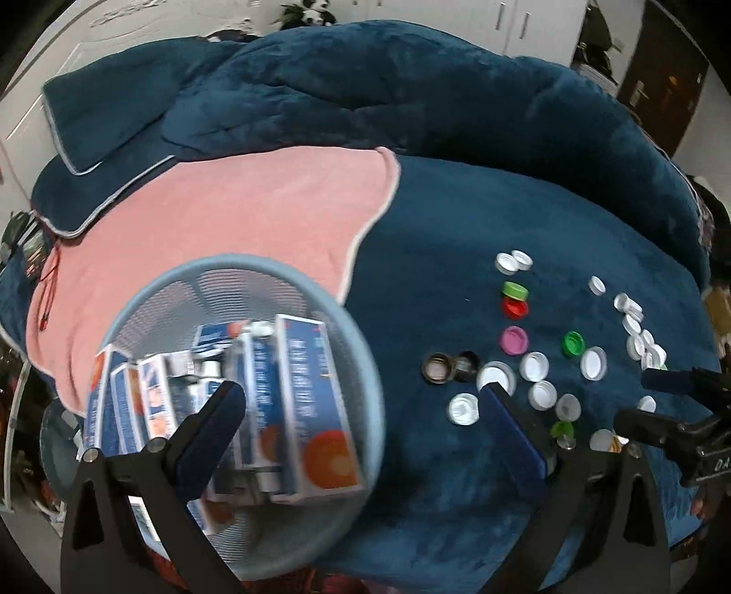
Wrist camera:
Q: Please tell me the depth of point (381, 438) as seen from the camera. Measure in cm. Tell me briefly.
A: I'd say 16.4 cm.
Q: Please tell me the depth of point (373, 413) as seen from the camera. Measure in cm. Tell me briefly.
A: I'd say 17.0 cm.
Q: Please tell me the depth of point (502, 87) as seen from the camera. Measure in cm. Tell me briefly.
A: I'd say 37.9 cm.
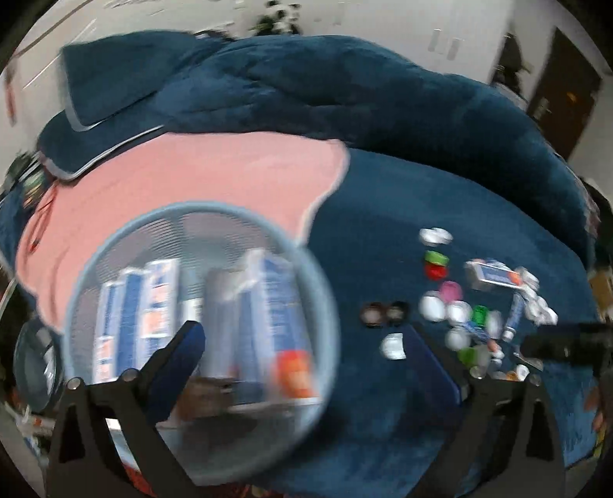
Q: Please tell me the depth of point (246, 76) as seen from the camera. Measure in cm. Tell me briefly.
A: I'd say 51.7 cm.
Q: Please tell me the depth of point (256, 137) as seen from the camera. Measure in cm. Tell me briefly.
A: I'd say 52.4 cm.
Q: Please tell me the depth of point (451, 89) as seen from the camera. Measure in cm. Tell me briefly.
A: I'd say 42.8 cm.
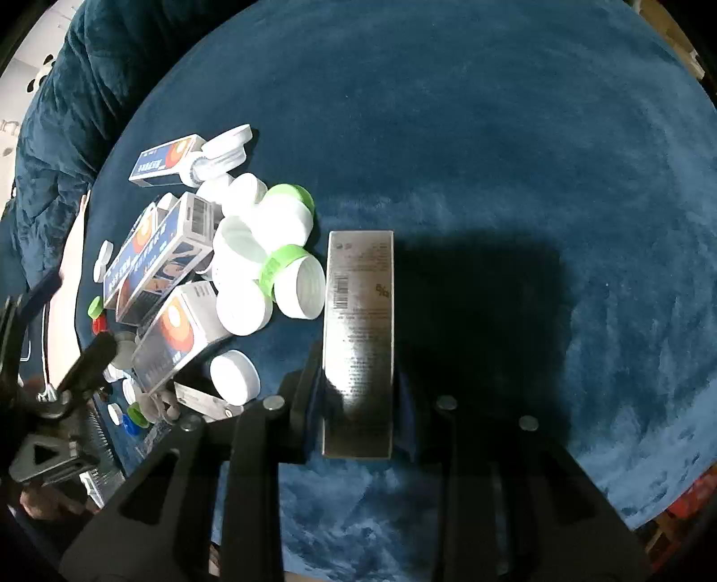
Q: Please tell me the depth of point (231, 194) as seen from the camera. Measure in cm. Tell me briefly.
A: I'd say 15.8 cm.
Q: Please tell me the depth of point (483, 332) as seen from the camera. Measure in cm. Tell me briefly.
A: I'd say 12.8 cm.
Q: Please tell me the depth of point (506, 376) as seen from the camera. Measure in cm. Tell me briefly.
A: I'd say 12.3 cm.
